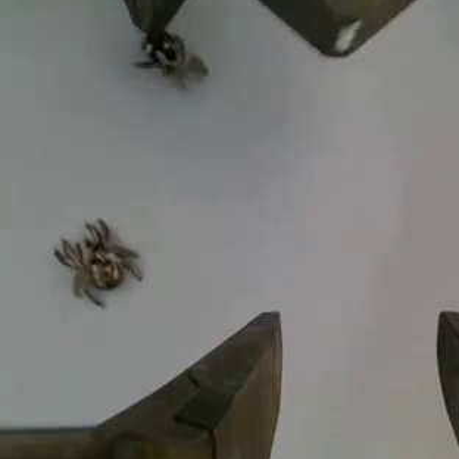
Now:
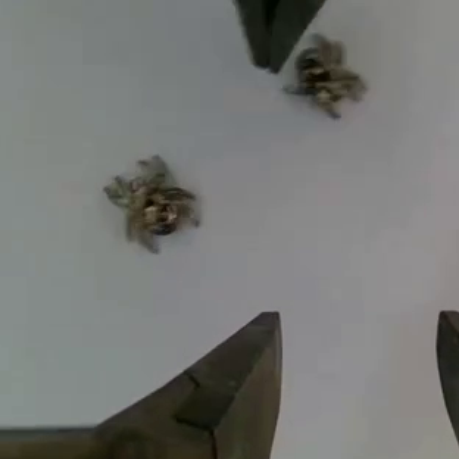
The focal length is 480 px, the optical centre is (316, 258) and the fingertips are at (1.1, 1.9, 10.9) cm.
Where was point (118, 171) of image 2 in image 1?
[65, 235]
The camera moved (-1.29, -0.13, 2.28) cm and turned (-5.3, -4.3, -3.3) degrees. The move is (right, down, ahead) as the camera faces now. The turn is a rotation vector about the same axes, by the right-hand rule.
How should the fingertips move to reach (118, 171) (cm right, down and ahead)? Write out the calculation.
Match in image 1: (65, 235)
Lens distortion: small
Without the rotation = (65, 235) rotated by (5.3, 4.3, 3.3) degrees = (110, 179)
Shift in x = 110 - 118 = -8 px, too small to triangulate
Estimated depth ≈ 17.1 cm
Right of the camera = (x - centre x) * depth / focal length = (118 - 316) * 17.1 / 480 = -7.1 cm
Down from the camera = (y - centre y) * depth / focal length = (171 - 258) * 17.1 / 480 = -3.1 cm
From the fingertips = (right, down, depth) - fingertips = (-7.1, -3.1, 17.1) - (1.1, 1.9, 10.9) = (-8.2, -5.0, 6.2) cm
Between the fingers? no
